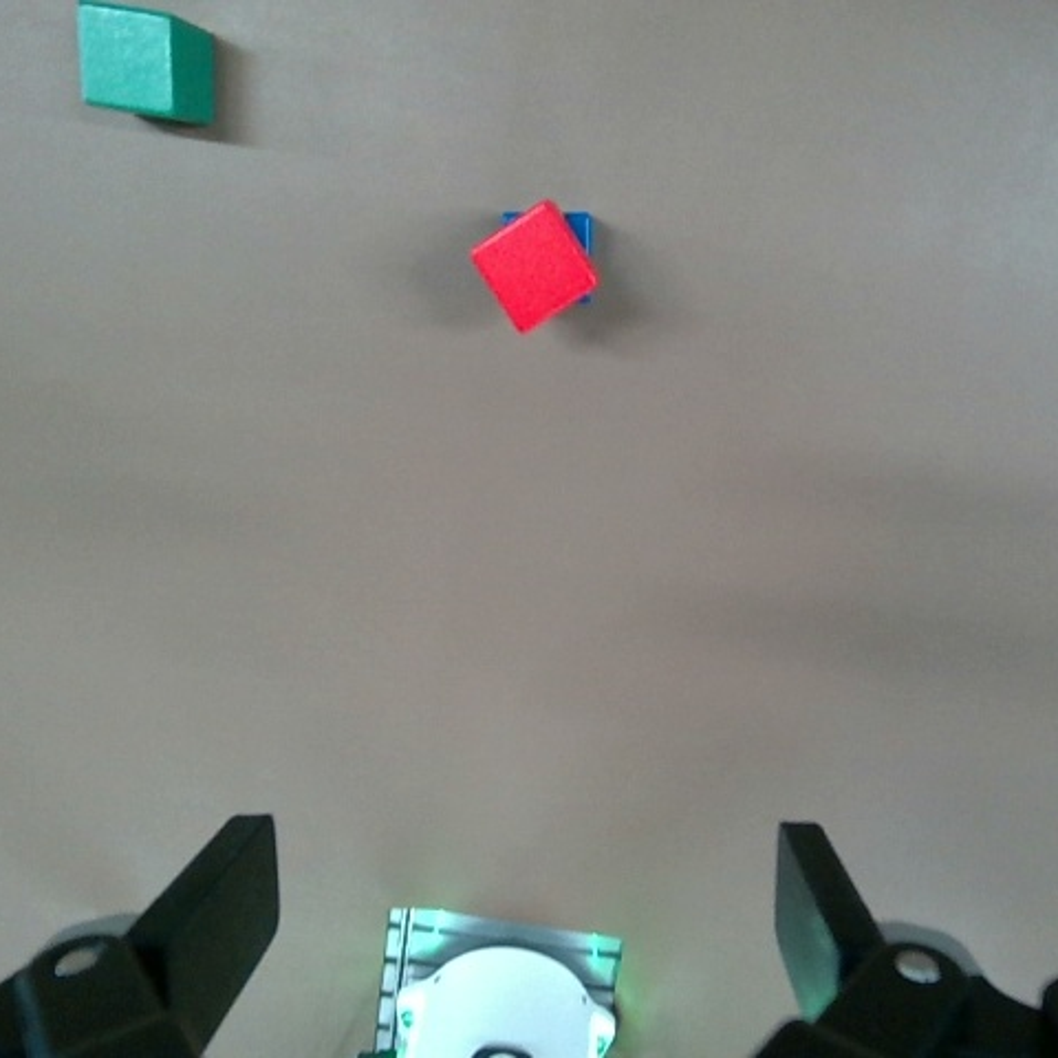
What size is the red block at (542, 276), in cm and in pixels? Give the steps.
Actual size: about 5.1 cm
Edges: (509, 224), (563, 310)
Apparent size = sqrt((563 - 509)^2 + (310 - 224)^2) = 102 px
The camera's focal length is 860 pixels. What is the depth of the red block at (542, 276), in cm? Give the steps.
Depth = focal length * actual size / apparent size = 860 * 5.1 / 102 = 43.0 cm
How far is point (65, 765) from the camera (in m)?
0.66
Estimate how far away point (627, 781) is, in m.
0.65
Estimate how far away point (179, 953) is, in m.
0.11
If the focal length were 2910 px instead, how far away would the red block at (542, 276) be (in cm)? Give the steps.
Depth = focal length * actual size / apparent size = 2910 * 5.1 / 102 = 145.5 cm
